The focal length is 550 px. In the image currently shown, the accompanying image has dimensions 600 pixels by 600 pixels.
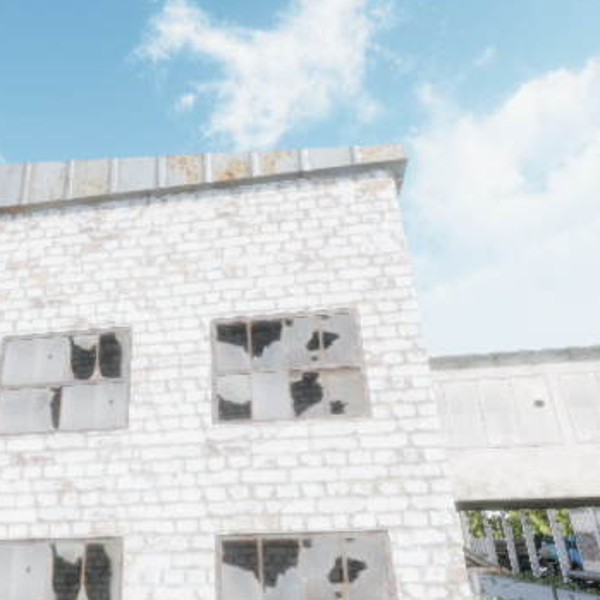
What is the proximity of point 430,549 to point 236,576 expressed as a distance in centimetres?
1031

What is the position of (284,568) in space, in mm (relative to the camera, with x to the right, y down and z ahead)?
(-579, 8489, 17502)

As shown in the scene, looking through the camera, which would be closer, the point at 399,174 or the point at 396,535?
the point at 396,535

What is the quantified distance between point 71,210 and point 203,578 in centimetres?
822

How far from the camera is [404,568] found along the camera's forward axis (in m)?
9.15

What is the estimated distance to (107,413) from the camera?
1948cm

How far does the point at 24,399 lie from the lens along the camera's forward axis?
19.7 metres

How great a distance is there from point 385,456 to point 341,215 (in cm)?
490

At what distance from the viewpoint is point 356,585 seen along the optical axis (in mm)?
17345

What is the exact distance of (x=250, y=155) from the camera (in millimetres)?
12101

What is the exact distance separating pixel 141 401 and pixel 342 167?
6392 mm

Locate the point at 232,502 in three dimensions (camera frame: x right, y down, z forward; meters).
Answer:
(-1.21, 3.54, 9.52)

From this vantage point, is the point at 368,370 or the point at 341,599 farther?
the point at 341,599

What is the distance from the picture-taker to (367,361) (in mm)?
10514

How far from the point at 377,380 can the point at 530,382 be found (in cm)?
778

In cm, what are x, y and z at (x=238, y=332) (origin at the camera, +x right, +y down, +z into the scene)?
(-247, 125, 2100)

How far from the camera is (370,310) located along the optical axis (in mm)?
10920

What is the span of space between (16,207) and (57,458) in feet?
19.3

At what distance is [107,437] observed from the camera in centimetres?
997

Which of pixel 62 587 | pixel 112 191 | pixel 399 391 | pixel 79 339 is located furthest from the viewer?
pixel 79 339

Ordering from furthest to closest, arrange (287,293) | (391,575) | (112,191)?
(112,191) > (287,293) > (391,575)

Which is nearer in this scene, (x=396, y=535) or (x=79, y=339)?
(x=396, y=535)

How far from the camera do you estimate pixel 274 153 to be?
39.7 feet
